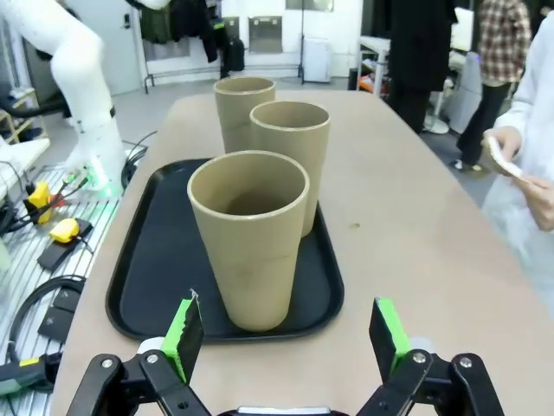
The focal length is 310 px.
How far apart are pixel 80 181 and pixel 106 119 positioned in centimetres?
17.0

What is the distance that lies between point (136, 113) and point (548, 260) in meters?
3.552

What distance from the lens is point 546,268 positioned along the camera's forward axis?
17.35 inches

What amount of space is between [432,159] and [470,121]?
1.974m

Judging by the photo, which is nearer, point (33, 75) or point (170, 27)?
point (170, 27)

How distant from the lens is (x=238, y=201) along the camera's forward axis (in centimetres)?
27.4

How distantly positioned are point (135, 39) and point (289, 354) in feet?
13.613

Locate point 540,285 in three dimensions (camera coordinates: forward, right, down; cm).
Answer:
(46.0, 52.5, 13.7)

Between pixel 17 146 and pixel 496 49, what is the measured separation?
264.4 centimetres

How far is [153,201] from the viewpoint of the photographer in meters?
0.461

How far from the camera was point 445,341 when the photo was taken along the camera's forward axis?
0.926ft

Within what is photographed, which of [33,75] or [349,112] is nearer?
[349,112]

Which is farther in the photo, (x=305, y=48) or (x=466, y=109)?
(x=305, y=48)

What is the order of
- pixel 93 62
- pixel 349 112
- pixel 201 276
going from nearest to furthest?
pixel 201 276 < pixel 93 62 < pixel 349 112

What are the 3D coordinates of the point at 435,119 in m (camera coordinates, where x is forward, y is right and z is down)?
(2.665, 1.515, -0.941)

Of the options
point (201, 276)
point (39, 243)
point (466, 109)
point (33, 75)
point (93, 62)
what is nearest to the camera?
point (201, 276)

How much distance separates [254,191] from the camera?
27.0cm

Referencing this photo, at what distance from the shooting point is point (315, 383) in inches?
10.13

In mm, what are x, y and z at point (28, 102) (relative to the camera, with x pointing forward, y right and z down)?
(2412, -2649, -1212)

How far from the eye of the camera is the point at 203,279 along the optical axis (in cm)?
34.7

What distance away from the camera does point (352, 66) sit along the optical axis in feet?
12.900

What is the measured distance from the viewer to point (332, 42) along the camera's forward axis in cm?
369.4

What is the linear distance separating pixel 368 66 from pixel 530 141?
9.312 feet
